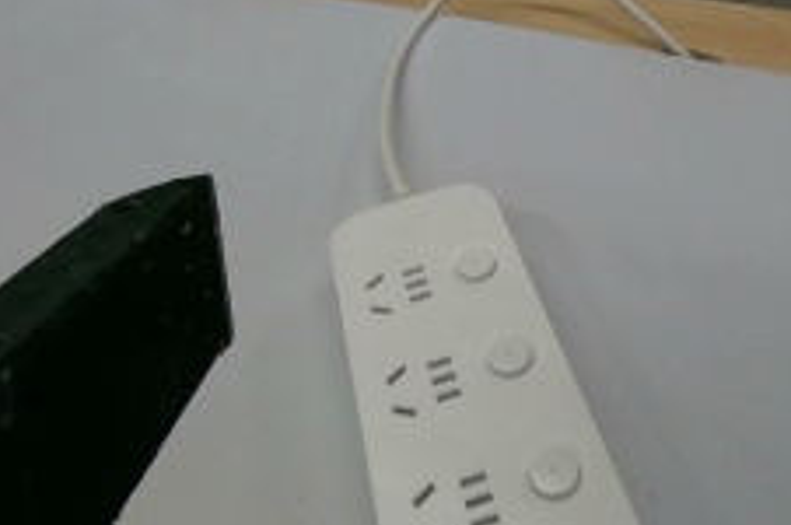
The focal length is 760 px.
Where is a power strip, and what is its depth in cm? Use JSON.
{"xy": [498, 495], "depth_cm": 21.0}
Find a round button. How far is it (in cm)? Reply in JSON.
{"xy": [554, 463], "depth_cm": 21.4}
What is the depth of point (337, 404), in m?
0.274
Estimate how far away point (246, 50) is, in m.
0.485
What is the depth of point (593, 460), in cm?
21.5
